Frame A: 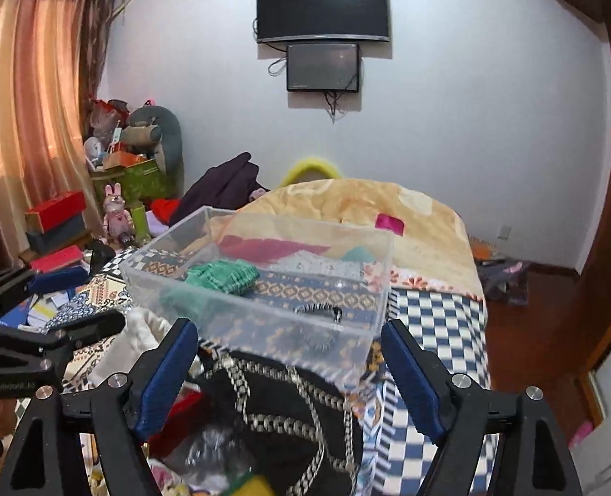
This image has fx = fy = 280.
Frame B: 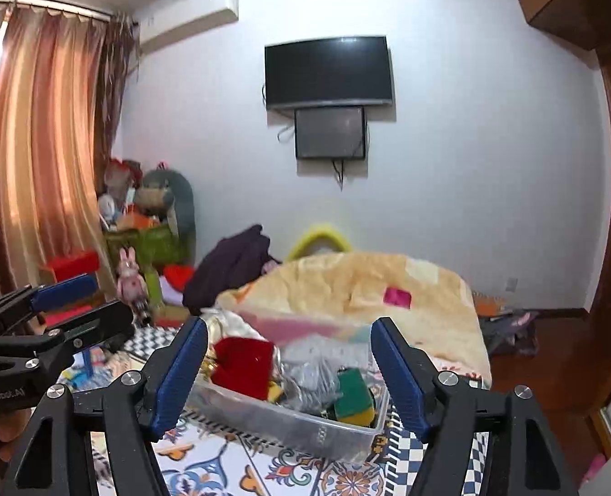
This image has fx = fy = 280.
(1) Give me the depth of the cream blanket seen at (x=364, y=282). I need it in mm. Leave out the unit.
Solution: 850
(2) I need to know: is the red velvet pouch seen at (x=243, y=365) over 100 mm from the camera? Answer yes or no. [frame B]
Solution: yes
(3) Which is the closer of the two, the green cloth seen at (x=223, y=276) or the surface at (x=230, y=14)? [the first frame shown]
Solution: green cloth seen at (x=223, y=276)
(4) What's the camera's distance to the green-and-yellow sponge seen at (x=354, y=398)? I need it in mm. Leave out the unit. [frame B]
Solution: 240
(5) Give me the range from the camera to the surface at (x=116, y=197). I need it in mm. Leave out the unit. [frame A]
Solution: 981
